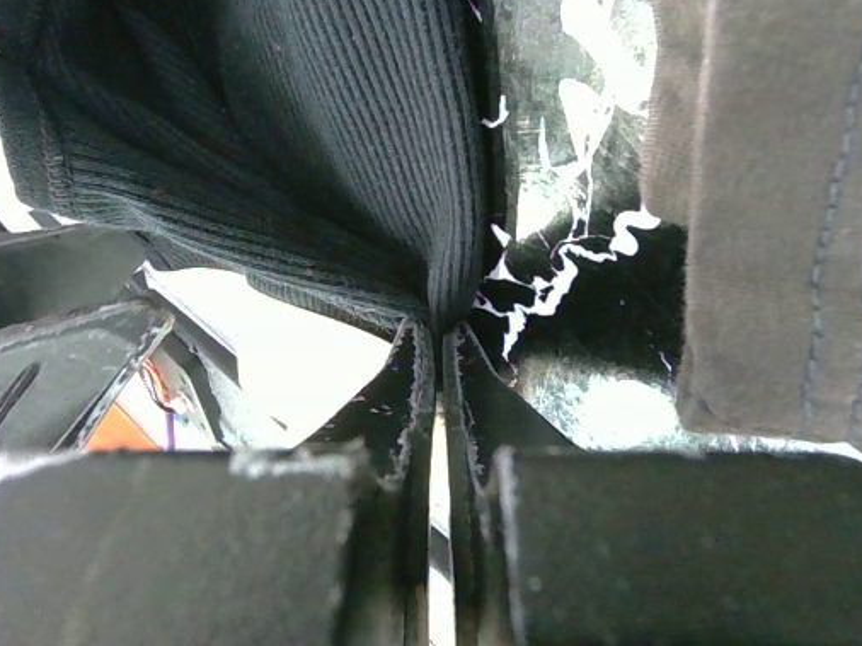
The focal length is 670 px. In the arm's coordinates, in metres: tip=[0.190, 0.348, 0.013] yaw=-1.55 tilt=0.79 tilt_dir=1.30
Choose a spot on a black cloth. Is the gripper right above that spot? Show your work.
Black cloth: pixel (217, 41)
Where the gripper would land: (452, 323)
Offset right in the image ~ -0.059 m
Offset up in the image ~ 0.053 m
Image right, in the arm's axes = (cos(yaw), sin(yaw)) = (cos(-1.55), sin(-1.55)) = (0.021, -1.000)
Image up, in the arm's axes = (-sin(yaw), cos(yaw)) = (1.000, 0.021)
Move = offset right * image right + offset up * image up = -0.059 * (0.021, -1.000) + 0.053 * (1.000, 0.021) = (0.052, 0.060) m
Target = tip + move = (0.190, 0.348) + (0.052, 0.060) = (0.242, 0.408) m
Length of the move = sqrt(0.052**2 + 0.060**2) = 0.079 m
Lined up (within 0.02 m)? 0.079 >= 0.02, so no
